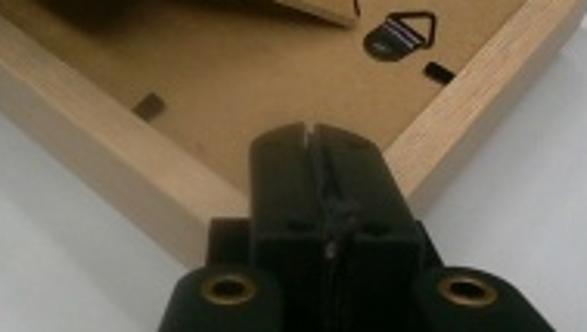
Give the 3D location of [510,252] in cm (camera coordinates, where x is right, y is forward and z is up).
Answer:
(4.7, 15.1, -1.9)

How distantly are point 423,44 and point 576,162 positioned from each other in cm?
5.0

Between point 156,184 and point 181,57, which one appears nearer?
point 156,184

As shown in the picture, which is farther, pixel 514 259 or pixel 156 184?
pixel 514 259

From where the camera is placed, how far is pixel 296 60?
0.144 metres

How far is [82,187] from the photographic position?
152 millimetres

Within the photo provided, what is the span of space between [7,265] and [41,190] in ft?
0.064

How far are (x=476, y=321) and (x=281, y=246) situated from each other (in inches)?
0.85

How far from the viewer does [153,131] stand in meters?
0.125

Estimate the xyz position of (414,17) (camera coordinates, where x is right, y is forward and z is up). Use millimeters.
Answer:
(27, 154, 34)

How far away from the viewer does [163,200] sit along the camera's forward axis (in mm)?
121

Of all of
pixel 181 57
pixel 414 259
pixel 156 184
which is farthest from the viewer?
pixel 181 57

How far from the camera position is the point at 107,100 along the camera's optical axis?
0.129 m

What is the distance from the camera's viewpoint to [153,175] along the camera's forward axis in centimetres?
11.9

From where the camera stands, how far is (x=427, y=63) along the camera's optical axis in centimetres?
14.6

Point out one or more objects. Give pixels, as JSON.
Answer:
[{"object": "black hanger hook", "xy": [399, 35]}]

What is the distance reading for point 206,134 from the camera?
0.131 metres
